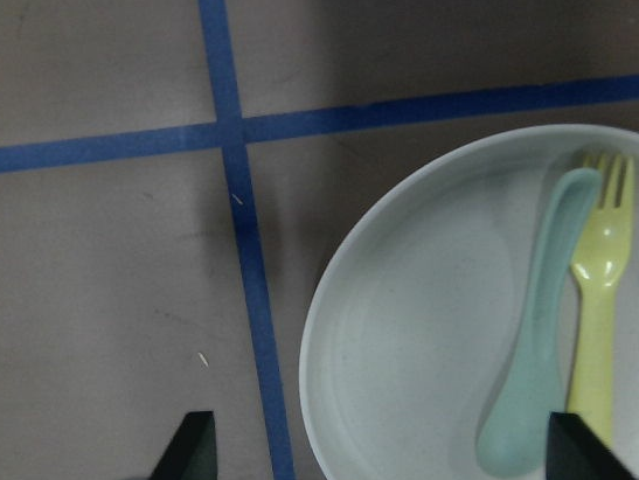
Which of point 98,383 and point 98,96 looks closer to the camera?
point 98,96

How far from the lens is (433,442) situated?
0.842 ft

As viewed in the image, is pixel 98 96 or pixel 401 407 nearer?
pixel 98 96

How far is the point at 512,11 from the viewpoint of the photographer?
0.210m

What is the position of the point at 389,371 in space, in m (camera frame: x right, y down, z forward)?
(0.032, 0.059, 0.242)

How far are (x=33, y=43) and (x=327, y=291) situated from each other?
0.144 meters

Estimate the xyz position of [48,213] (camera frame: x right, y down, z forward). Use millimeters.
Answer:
(-109, -11, 219)

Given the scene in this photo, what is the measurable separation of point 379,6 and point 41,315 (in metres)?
0.187

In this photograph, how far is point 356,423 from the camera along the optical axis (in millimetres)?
241

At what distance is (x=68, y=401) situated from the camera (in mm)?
240

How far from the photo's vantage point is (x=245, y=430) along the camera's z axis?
0.820ft

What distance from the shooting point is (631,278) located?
0.240 meters

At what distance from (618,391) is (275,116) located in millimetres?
204

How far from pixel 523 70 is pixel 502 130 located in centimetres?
2.4

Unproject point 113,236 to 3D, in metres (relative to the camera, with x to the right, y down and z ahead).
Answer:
(-0.084, -0.001, 0.224)

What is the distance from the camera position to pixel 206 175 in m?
0.220

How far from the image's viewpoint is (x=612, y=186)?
21.1cm

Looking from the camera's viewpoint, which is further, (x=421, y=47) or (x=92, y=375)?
(x=92, y=375)

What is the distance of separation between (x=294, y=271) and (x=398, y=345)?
2.25 inches

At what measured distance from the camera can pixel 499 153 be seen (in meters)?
0.211

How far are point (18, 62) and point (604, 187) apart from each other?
22.9 centimetres
